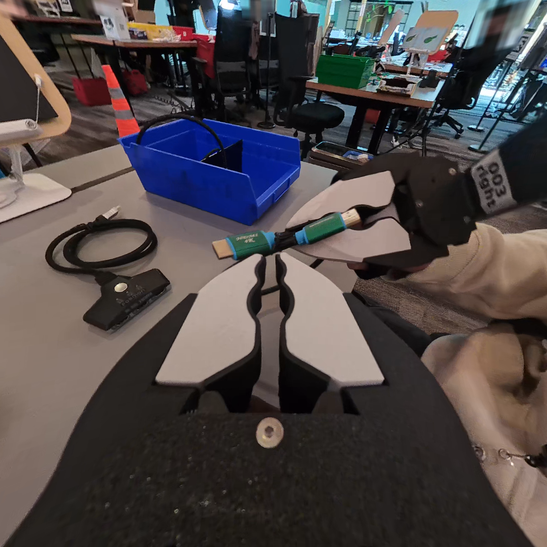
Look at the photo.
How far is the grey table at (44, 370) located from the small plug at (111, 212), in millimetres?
Approx. 269 millimetres.
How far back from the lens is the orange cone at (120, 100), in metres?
Approx. 1.57 metres.
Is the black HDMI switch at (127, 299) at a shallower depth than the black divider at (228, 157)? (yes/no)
Yes.
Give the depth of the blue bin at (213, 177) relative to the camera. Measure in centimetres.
Approx. 38 centimetres.
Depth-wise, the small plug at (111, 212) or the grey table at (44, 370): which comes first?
The grey table.
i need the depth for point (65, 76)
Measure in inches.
Approx. 166 inches.
